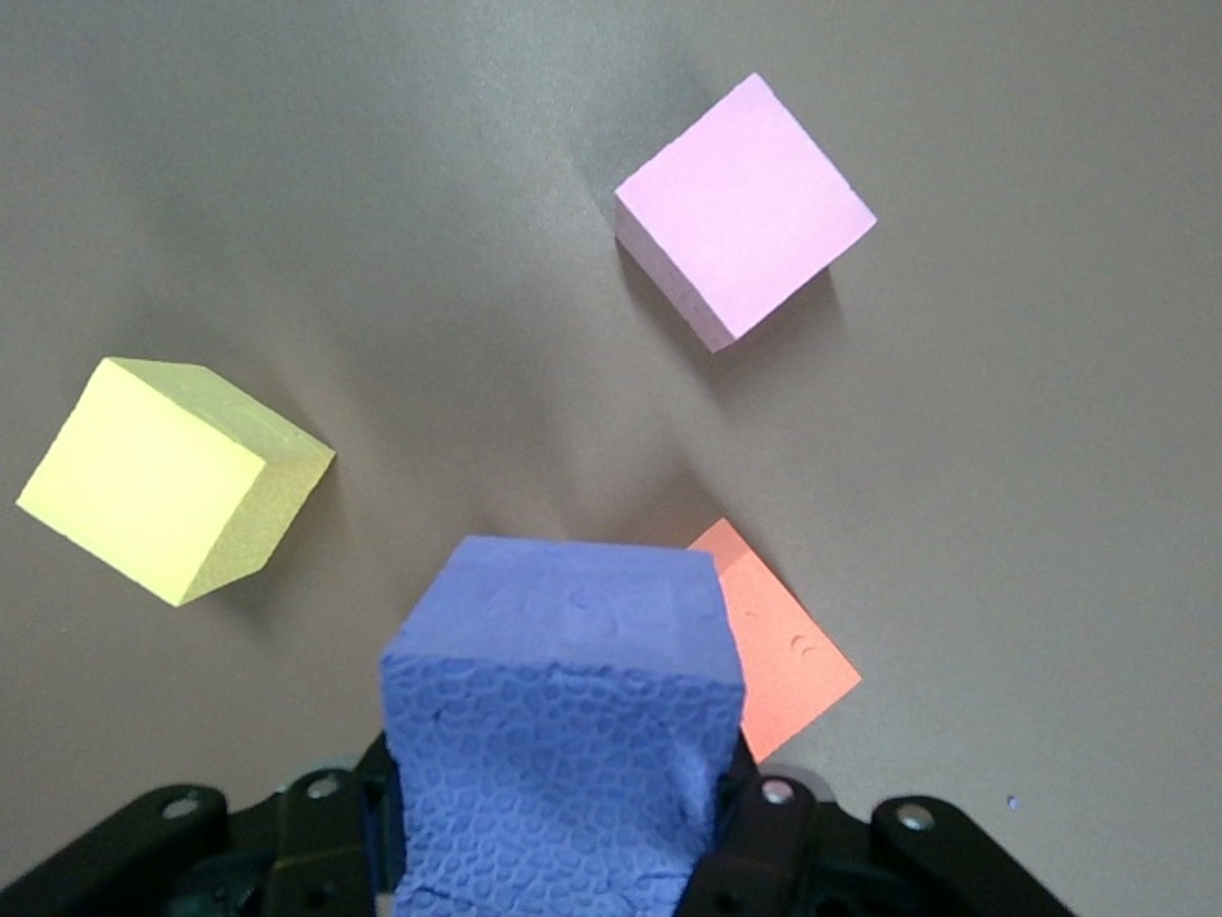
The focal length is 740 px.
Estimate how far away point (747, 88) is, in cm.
23.3
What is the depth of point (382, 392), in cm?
30.0
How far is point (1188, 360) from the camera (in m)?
0.30
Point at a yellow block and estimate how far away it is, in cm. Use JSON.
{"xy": [172, 480], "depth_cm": 24.2}
